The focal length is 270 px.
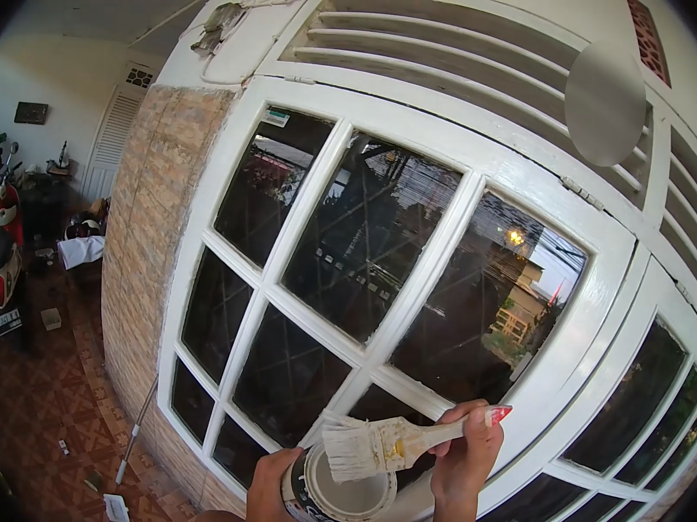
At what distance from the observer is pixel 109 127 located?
2.024m

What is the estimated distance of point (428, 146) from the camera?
387 mm

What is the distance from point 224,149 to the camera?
576mm

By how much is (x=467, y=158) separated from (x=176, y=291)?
2.587 feet

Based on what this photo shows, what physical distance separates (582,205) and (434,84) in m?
0.366

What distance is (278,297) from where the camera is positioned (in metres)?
0.495

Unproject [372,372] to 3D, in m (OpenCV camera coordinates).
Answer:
(0.040, 0.185, 0.418)

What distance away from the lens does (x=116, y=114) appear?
1930 mm

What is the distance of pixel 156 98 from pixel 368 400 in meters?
1.615

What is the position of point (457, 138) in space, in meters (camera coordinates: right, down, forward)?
(0.174, -0.195, 0.371)

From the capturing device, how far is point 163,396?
0.725 meters

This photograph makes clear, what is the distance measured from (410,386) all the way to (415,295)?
6.06 inches

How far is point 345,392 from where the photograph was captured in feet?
1.418

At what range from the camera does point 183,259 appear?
0.636 m

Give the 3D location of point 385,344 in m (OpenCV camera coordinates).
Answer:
(0.059, 0.134, 0.413)

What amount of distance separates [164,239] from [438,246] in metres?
0.743

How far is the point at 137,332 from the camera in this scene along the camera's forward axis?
81.9 centimetres
